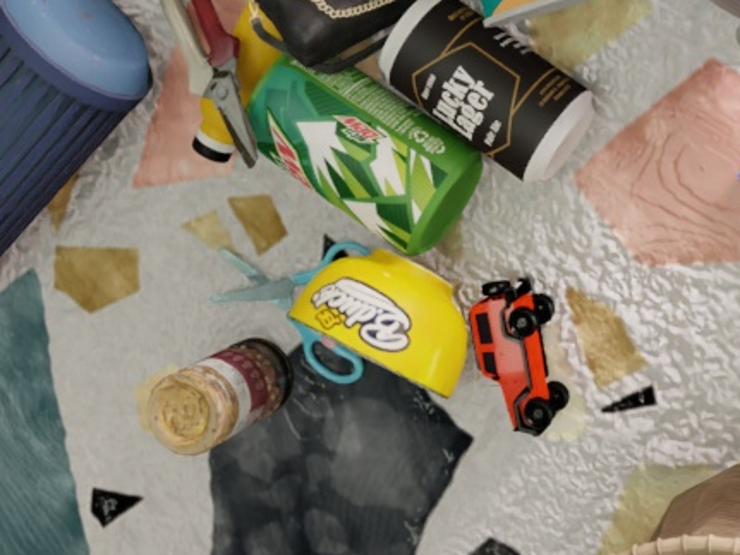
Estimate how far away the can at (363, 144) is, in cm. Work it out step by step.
Edge pixels: (260, 78), (459, 218)
Real size ≈ 15.9 cm
Size in the image = √((459 - 260)² + (218 - 78)²) = 243 px
Focal length ≈ 1580 px
Distance = focal length × real size / size in the image = 1580 × 15.9 / 243 = 103.4 cm
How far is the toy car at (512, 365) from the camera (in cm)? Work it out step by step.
Edge pixels: (506, 279), (532, 436)
Real size ≈ 10.3 cm
Size in the image = √((532 - 506)² + (436 - 279)²) = 159 px
Distance = focal length × real size / size in the image = 1580 × 10.3 / 159 = 102.4 cm
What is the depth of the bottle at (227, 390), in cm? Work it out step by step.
Edge pixels: (148, 431), (289, 367)
Real size ≈ 10.5 cm
Size in the image = √((289 - 148)² + (431 - 367)²) = 155 px
Distance = focal length × real size / size in the image = 1580 × 10.5 / 155 = 107.0 cm
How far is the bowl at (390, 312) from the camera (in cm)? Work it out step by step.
Edge pixels: (298, 292), (468, 359)
Real size ≈ 11.9 cm
Size in the image = √((468 - 298)² + (359 - 292)²) = 183 px
Distance = focal length × real size / size in the image = 1580 × 11.9 / 183 = 102.7 cm
